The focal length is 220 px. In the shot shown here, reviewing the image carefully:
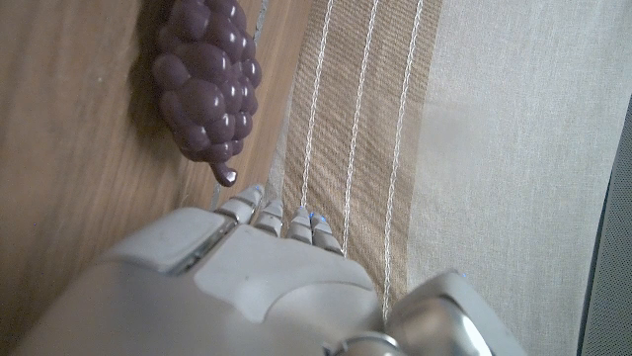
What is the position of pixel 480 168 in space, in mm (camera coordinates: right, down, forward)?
(395, -39, 543)

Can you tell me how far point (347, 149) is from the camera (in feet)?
1.760

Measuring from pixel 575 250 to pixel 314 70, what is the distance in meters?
0.759

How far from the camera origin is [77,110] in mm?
96

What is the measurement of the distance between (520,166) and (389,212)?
34.1cm

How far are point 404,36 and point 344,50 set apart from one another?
150 millimetres

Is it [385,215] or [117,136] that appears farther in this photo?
[385,215]

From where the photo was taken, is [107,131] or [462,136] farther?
[462,136]

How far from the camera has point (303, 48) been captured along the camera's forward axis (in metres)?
0.531

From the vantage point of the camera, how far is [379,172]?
538mm

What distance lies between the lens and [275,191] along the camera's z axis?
20.88 inches

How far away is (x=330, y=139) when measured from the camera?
1.757 ft

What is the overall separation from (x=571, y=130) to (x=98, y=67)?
84.9cm

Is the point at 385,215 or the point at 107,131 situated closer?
the point at 107,131

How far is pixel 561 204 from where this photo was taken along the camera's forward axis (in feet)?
1.789

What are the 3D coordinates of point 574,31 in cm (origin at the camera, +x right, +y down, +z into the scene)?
(62.3, -34.9, 54.2)

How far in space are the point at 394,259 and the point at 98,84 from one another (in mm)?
565

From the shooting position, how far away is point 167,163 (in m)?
0.161

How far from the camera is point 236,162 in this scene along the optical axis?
30.0 centimetres

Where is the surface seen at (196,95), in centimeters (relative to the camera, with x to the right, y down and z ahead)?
(-6.5, -4.4, 11.7)
